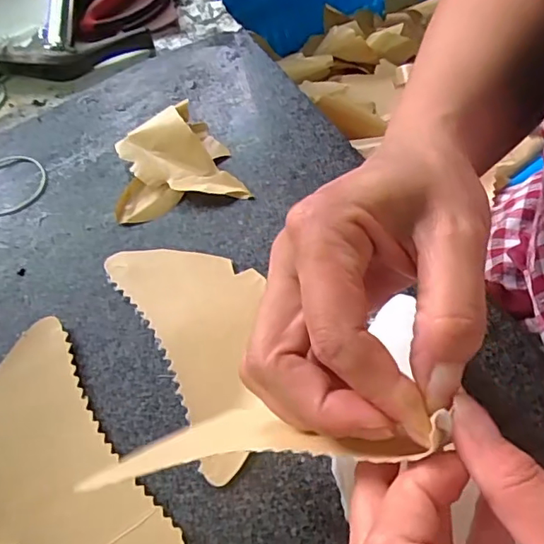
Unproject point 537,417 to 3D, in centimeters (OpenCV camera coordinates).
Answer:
(13.6, 7.4, 27.4)

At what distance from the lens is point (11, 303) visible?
0.34 metres

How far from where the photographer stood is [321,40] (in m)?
0.68

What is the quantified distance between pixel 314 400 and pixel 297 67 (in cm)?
51.3

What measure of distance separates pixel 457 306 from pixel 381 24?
61.1 cm

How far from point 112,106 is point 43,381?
21.6 centimetres

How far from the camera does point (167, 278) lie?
329 mm

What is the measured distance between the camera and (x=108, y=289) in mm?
332

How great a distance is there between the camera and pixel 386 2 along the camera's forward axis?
751mm

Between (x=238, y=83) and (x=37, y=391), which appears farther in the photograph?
(x=238, y=83)

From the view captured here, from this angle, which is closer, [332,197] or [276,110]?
[332,197]

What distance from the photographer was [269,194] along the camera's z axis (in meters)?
0.36

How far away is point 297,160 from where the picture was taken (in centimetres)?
36.9

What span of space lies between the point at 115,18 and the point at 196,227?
0.25 meters

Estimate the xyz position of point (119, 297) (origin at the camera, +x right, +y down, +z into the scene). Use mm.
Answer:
(-92, 15, 328)

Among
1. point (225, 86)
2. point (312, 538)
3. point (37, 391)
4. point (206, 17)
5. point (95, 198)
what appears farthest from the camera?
point (206, 17)

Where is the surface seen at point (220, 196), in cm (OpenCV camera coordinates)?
(-3.4, -4.9, 35.4)

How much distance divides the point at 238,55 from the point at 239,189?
0.13 metres

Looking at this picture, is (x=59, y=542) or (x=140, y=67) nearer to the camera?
(x=59, y=542)

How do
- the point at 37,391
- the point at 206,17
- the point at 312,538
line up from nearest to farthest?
the point at 312,538, the point at 37,391, the point at 206,17

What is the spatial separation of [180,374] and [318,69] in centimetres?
43.5

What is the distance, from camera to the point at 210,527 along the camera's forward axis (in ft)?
0.87

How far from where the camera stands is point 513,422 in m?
0.28
